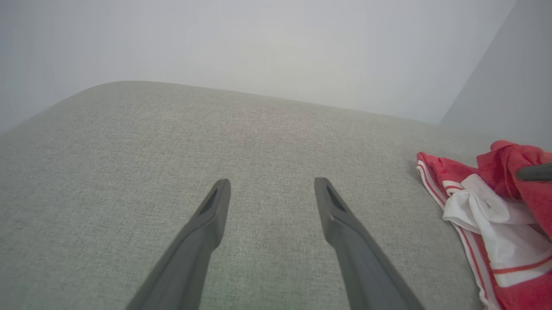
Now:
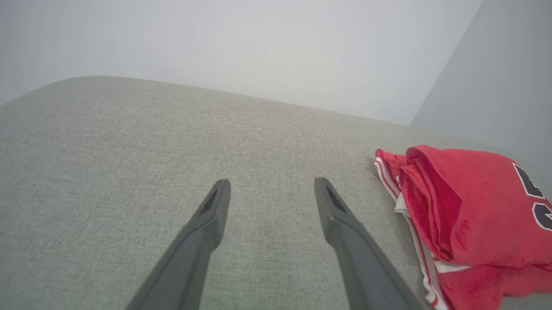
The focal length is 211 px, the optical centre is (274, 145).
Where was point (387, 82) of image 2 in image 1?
[416, 79]
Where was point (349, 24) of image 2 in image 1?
[377, 20]
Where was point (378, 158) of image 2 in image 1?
[421, 162]
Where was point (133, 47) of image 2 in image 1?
[160, 51]
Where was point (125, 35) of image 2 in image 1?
[153, 40]
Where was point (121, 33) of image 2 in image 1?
[149, 38]
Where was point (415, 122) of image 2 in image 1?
[446, 120]
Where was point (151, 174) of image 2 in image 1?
[192, 180]
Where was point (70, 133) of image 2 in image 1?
[111, 139]
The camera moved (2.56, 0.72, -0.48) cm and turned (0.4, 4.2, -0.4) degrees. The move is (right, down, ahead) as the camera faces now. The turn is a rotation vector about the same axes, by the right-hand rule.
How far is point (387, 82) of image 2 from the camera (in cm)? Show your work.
In image 1: (416, 79)
Lens distortion: small
Without the rotation = (416, 79) rotated by (-0.4, -4.2, 0.4) degrees = (395, 84)
Shift in x = 395 - 387 = 8 px, too small to triangulate
Depth ≈ 59.7 cm
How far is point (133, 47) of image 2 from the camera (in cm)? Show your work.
In image 1: (160, 51)
Lens distortion: small
Without the rotation = (160, 51) rotated by (-0.4, -4.2, 0.4) degrees = (140, 48)
Shift in x = 140 - 133 = 7 px, too small to triangulate
Depth ≈ 53.5 cm
